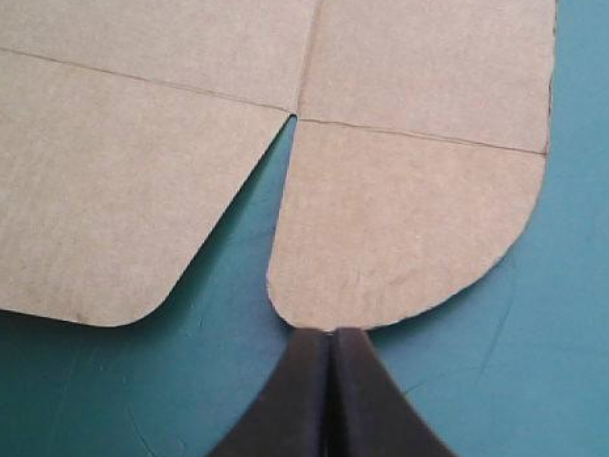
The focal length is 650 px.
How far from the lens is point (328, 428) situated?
0.103 metres

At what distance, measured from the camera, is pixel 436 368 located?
7.00 inches

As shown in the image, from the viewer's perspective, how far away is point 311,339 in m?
0.111

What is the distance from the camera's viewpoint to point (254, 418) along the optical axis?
8.7cm

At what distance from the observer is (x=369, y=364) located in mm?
102

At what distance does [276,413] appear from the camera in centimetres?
8.8

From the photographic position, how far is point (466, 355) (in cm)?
18.0

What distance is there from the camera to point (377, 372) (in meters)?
0.100
